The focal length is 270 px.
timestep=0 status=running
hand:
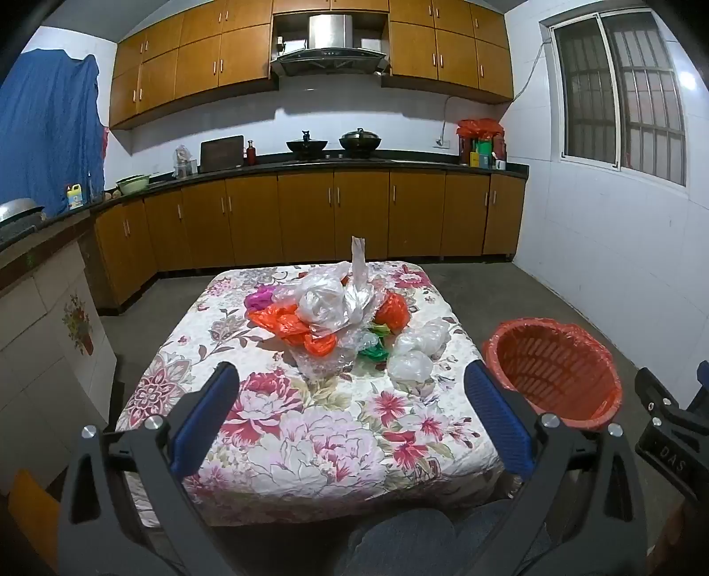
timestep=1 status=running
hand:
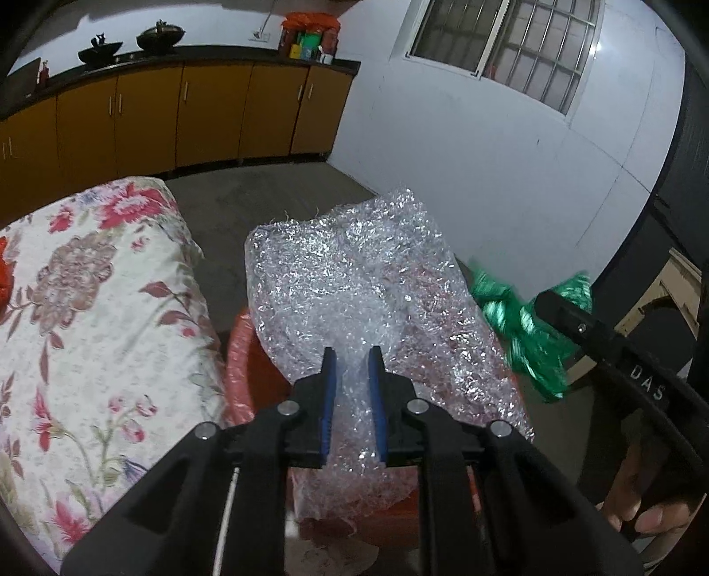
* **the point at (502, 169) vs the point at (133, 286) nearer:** the point at (133, 286)
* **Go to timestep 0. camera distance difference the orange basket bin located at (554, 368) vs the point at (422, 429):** 170 millimeters
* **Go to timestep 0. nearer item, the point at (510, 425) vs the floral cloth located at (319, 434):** the point at (510, 425)
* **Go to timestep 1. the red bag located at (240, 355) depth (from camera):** 185 millimeters
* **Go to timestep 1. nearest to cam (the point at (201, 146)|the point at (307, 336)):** the point at (307, 336)
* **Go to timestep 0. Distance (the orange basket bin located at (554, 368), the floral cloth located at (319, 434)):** 506 millimeters
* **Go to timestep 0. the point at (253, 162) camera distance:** 2030 millimeters
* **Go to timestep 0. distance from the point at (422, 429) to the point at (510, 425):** 244 millimeters
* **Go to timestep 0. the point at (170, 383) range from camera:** 329 millimeters
